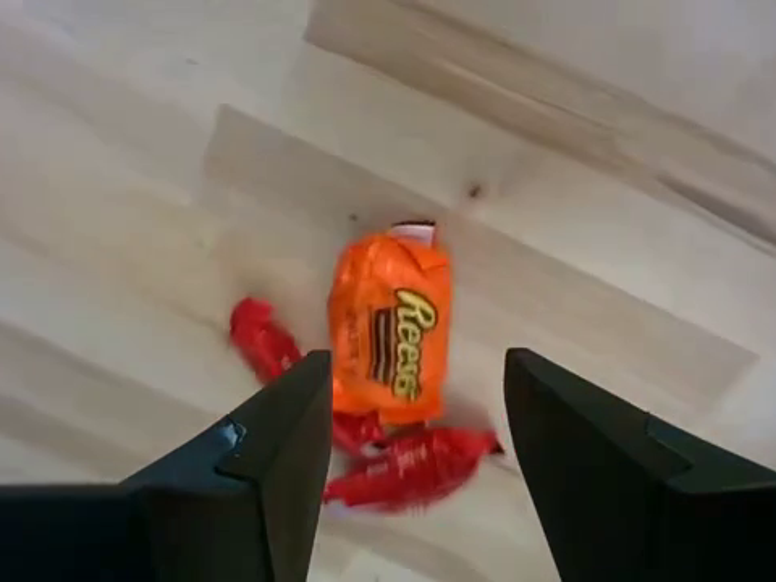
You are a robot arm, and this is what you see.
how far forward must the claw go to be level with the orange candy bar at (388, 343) 0.075m.
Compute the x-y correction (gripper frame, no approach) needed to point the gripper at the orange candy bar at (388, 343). Left 0.008m, down 0.029m.
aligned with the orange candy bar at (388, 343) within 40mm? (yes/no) Yes.
